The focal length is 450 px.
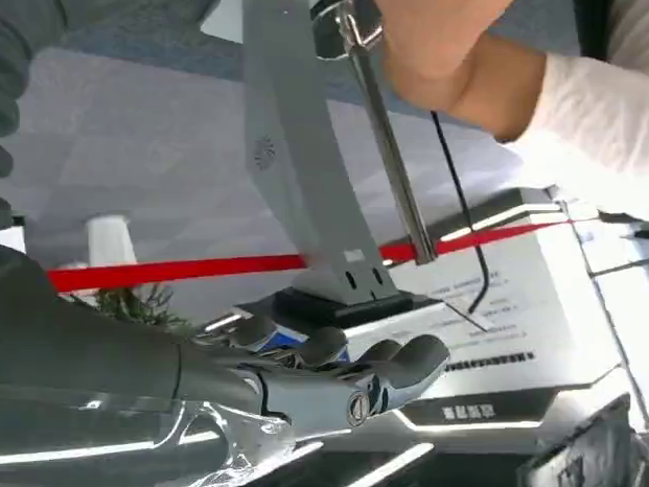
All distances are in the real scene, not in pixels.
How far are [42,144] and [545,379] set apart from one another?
526.1cm

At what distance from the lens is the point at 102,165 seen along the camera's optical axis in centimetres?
213.6

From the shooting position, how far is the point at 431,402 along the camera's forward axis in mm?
6072

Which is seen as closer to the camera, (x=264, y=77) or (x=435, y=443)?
(x=264, y=77)

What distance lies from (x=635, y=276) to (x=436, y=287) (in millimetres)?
2282

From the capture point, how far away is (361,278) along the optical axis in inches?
45.17

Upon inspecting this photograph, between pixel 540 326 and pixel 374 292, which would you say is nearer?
pixel 374 292

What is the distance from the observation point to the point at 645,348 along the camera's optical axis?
524.3cm

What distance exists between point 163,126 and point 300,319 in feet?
4.364

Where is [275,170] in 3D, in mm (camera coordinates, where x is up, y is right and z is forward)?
(199, -135, 1238)

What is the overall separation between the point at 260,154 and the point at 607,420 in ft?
9.495

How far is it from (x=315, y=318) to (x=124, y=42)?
108.5 centimetres

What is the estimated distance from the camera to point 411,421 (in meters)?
6.294

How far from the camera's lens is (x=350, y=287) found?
3.649 feet

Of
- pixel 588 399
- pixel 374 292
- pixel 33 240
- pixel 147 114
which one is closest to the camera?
pixel 374 292

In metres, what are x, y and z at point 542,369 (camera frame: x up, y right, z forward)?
(-1.420, 2.457, 5.117)

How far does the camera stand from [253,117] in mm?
1304

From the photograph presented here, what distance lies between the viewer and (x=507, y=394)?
5.382 meters

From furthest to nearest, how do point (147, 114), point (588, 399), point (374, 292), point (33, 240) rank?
point (588, 399)
point (33, 240)
point (147, 114)
point (374, 292)

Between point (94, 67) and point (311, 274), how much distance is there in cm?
108.0

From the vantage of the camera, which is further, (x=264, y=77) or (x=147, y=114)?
(x=147, y=114)

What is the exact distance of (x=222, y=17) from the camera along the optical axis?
54.68 inches

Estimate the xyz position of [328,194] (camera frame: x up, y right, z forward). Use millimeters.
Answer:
(130, 10, 1216)
